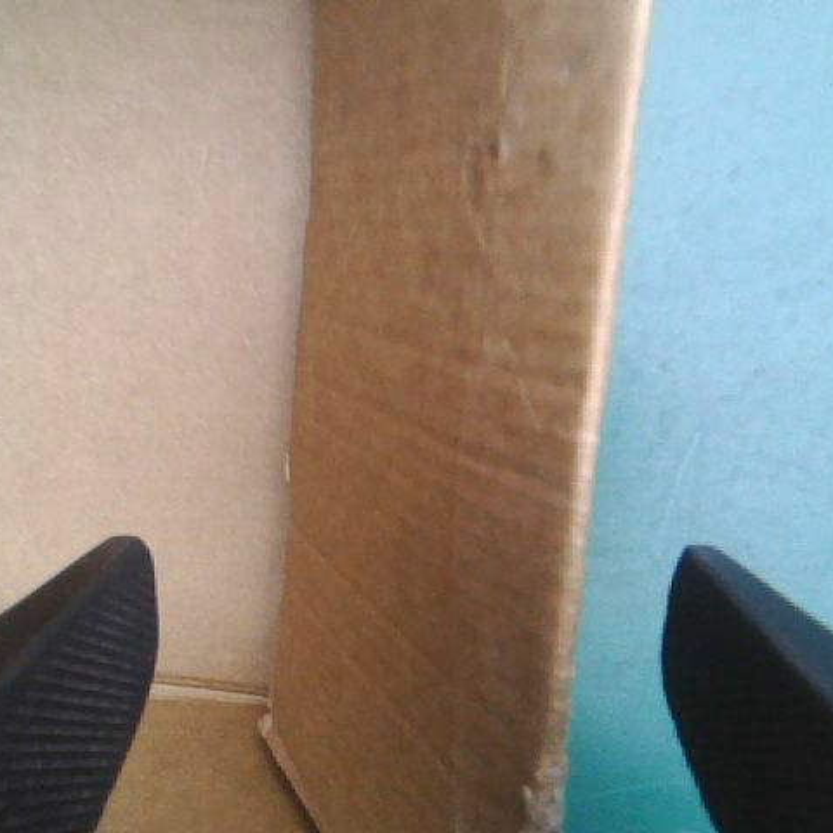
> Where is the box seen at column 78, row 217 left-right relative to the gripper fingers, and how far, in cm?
To line the gripper up with the box seen at column 78, row 217, it needs to move 8 cm left.
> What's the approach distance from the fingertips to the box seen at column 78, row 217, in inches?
The along-axis distance from the fingertips to the box seen at column 78, row 217 works out to 4 in.
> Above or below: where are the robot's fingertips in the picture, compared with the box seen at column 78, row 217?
The robot's fingertips appear below the box seen at column 78, row 217 in the picture.
